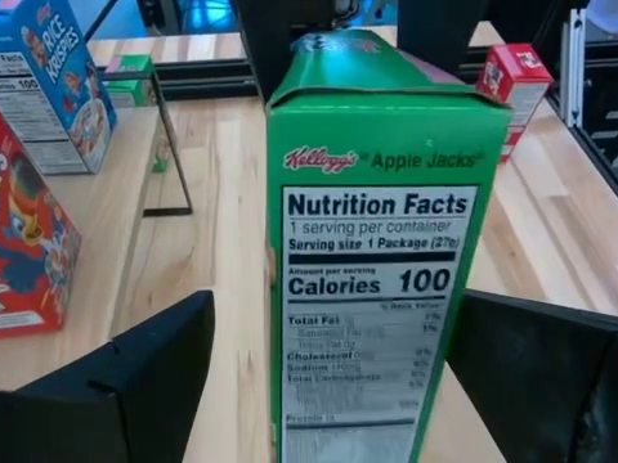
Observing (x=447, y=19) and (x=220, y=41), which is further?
(x=220, y=41)

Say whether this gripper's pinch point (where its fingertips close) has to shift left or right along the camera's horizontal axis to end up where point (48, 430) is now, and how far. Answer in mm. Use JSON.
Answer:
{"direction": "left", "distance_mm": 31}

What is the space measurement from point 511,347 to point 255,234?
1.337 feet

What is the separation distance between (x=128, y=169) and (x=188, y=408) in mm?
279

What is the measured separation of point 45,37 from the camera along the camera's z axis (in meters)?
0.249

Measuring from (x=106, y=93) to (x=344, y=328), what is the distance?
1.064 ft

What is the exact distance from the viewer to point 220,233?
47.2 cm

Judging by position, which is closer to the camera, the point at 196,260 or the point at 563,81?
the point at 196,260

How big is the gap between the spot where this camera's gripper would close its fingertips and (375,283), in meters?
0.024

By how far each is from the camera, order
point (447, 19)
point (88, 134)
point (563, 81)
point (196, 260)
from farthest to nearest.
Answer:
1. point (563, 81)
2. point (196, 260)
3. point (88, 134)
4. point (447, 19)

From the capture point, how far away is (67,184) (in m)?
0.309

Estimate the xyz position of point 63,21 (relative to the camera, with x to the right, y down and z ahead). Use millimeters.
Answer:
(-165, -142, 269)

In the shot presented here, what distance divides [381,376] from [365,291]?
0.98 inches

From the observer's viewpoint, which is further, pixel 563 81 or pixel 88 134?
pixel 563 81

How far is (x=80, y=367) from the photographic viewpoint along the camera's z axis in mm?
64

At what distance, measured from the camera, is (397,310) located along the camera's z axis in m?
0.094

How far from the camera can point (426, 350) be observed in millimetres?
99

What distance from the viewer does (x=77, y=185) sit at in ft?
1.012

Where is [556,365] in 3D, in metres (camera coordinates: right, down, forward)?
(0.038, 0.021, 0.066)

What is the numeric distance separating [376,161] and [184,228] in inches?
16.77

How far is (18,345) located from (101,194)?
0.120m

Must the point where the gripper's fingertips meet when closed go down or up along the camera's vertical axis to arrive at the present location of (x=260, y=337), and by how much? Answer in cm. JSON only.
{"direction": "down", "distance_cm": 8.1}

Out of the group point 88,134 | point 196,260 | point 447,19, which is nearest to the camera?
point 447,19

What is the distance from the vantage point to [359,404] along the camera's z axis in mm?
105

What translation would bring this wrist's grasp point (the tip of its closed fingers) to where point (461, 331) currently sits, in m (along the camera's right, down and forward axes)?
(0.030, 0.002, -0.017)

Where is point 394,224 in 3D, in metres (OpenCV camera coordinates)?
(0.017, -0.001, 0.085)

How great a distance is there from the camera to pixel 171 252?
454 mm
